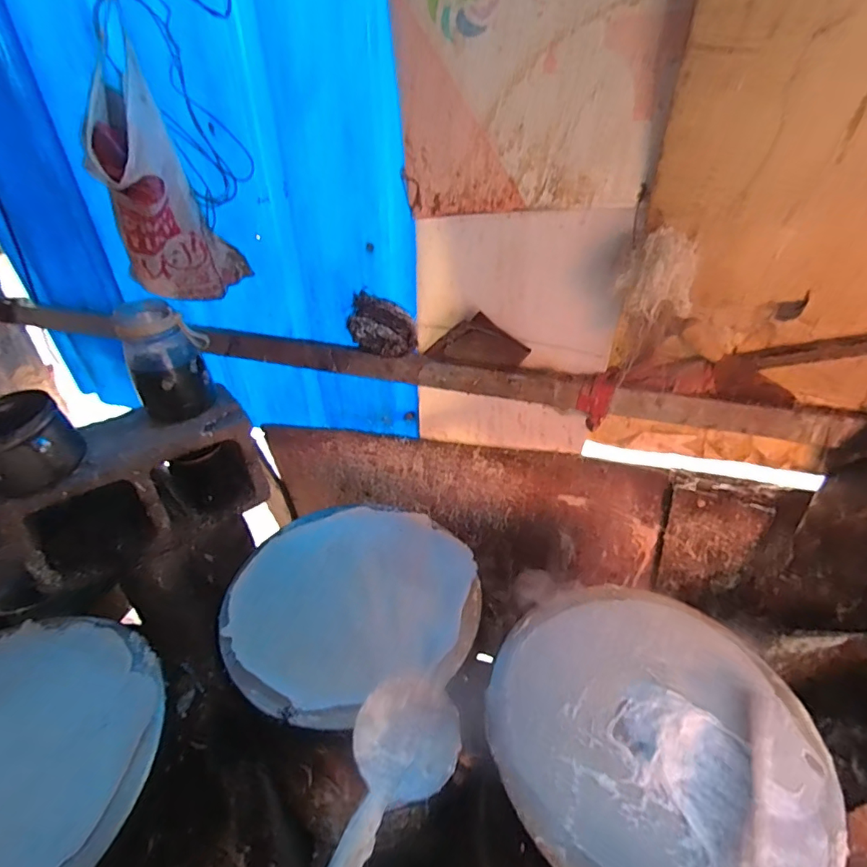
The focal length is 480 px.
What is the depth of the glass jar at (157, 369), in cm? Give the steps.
Edges: (140, 301), (183, 421)
Real span ≈ 21.4 cm
Span in the image = √((183 − 140)² + (421 − 301)²) = 127 px
Distance = focal length × real span / span in the image = 480 × 21.4 / 127 = 80.9 cm
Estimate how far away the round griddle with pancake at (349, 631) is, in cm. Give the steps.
Edges: (220, 616), (479, 616)
Real span ≈ 39.3 cm
Span in the image = 479 − 220 = 259 px
Distance = focal length × real span / span in the image = 480 × 39.3 / 259 = 72.8 cm
